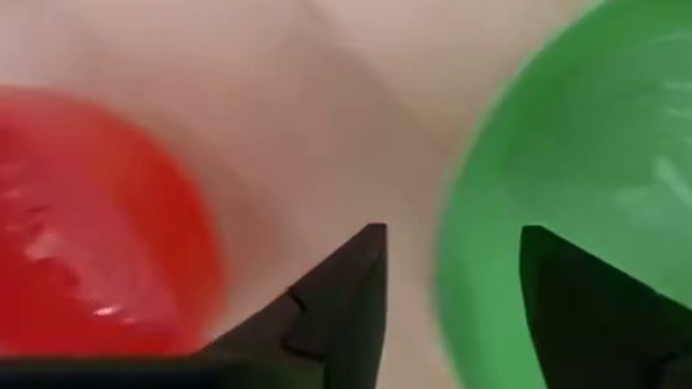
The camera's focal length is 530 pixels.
Input: Which one is more distant from the lens: the spot at pixel x=597, y=280 or the spot at pixel x=172, y=4?
Output: spot at pixel x=172, y=4
Input: what depth is the red bowl at
[metres]
Output: 0.160
Input: How far apart are the spot at pixel x=378, y=280 and the spot at pixel x=655, y=162 in real space, point to point (metres)?
Output: 0.082
